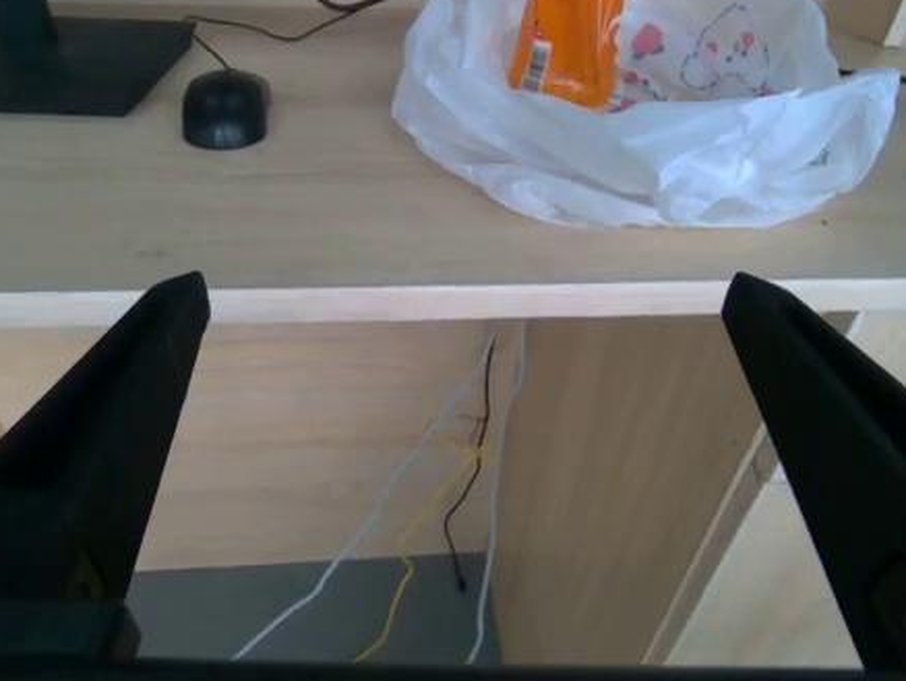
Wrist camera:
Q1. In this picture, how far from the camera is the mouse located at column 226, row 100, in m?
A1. 0.410

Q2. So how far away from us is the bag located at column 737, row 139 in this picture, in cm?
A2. 25.9

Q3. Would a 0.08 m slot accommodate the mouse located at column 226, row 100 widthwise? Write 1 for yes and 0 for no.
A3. 1

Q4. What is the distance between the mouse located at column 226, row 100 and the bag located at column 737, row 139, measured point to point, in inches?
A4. 11.5

